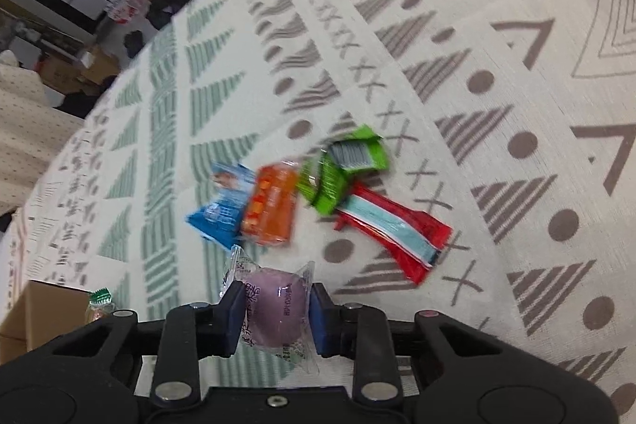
need width of the orange packet at (268, 215)
Answer in inches. Number only. -> 1.1
How far does the camera sit from the blue packet at (216, 221), in inches? Number only. -> 9.3
Tell me which of the round purple snack and the green packet at (326, 174) sits nearer to the lens. -> round purple snack
